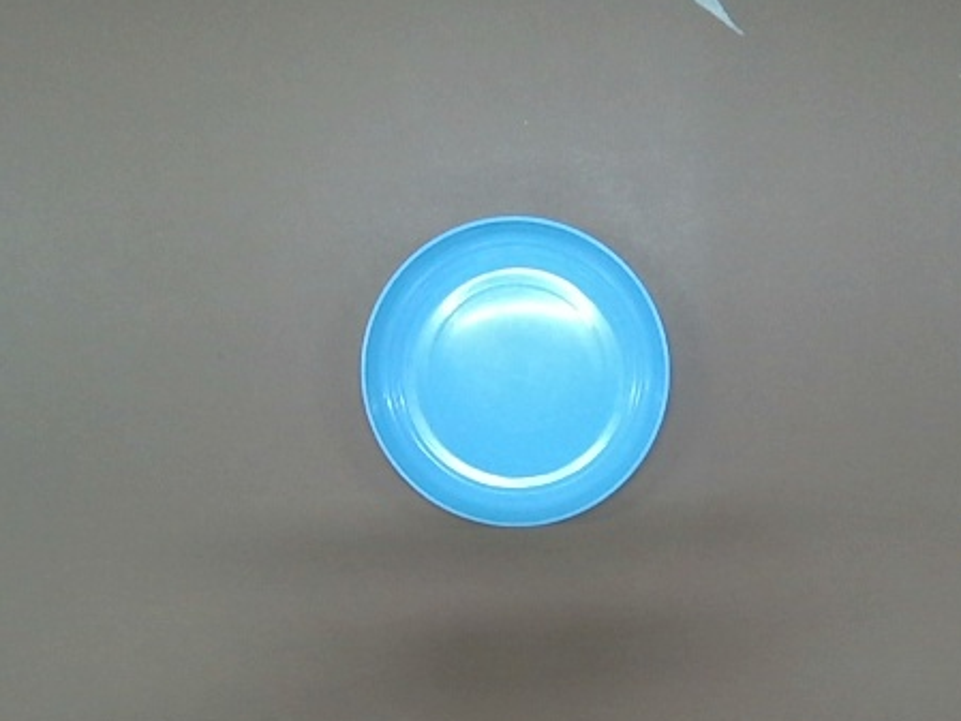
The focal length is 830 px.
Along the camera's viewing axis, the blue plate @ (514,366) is 21.6in out.
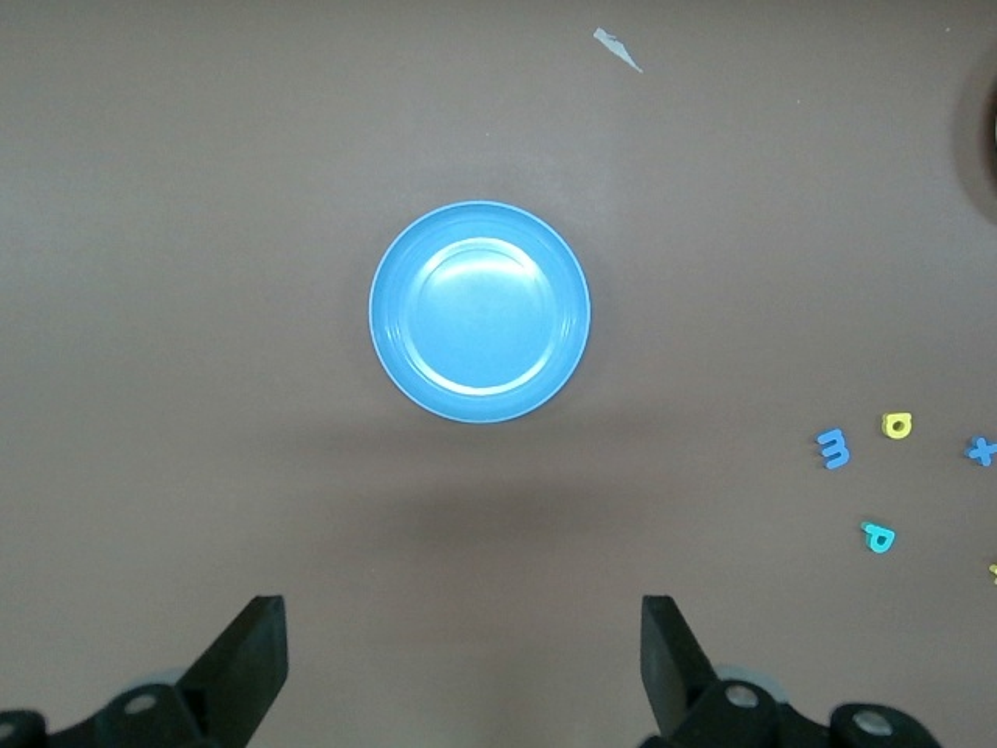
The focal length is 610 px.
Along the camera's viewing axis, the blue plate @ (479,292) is 21.8in out.
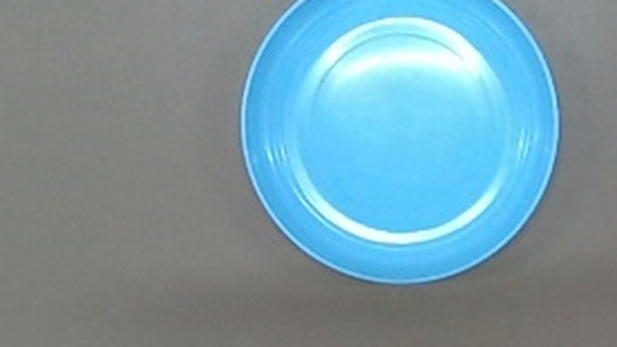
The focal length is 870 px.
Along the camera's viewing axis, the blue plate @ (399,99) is 21.9in out.
